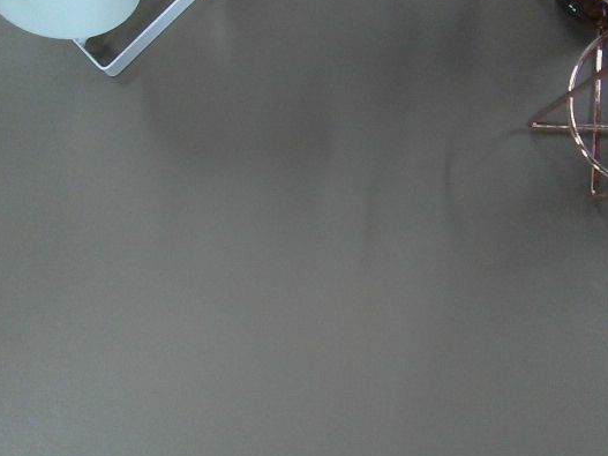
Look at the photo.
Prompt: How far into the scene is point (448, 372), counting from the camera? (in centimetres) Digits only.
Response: 33.0

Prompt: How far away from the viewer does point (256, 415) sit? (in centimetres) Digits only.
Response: 33.3

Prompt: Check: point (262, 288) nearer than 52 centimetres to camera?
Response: yes

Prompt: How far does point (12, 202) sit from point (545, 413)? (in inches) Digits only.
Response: 14.2

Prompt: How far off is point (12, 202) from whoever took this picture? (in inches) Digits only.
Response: 13.5

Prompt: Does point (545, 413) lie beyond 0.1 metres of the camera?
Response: yes

